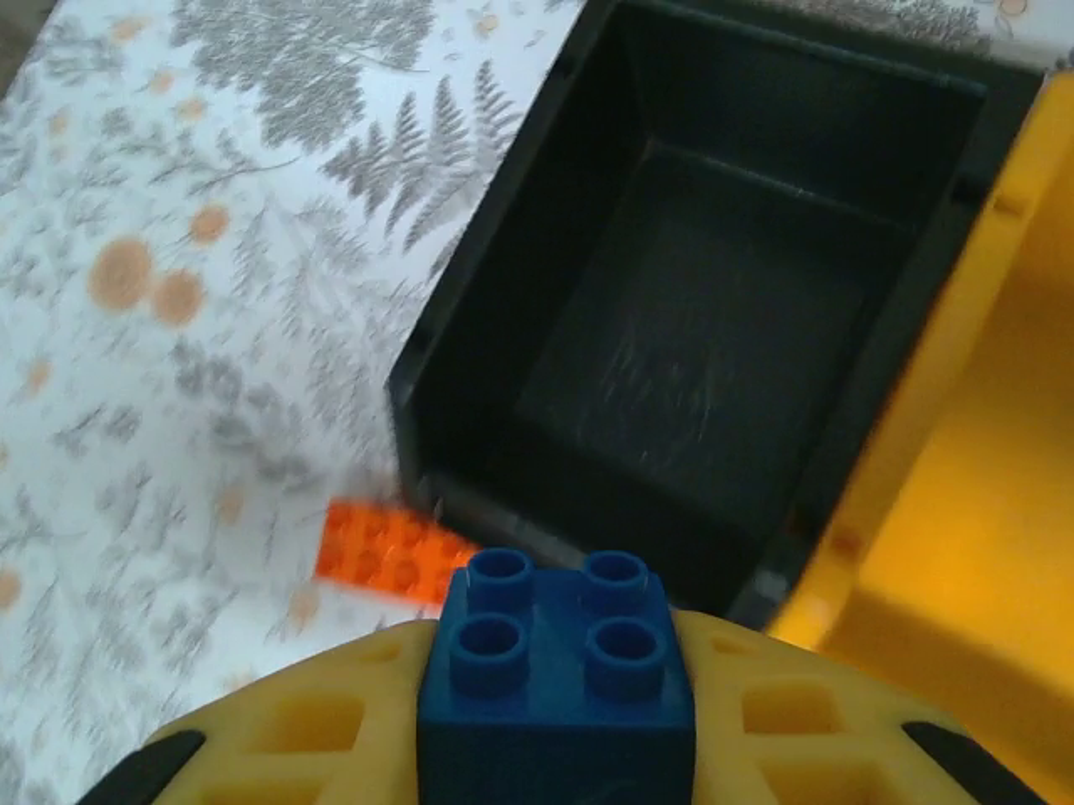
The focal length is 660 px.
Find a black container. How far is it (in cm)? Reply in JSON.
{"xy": [705, 353], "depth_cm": 24.1}
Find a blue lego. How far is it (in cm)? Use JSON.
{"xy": [557, 696], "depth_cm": 6.8}
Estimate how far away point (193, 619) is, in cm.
28.4
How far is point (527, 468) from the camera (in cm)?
25.2
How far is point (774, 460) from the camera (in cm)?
22.9
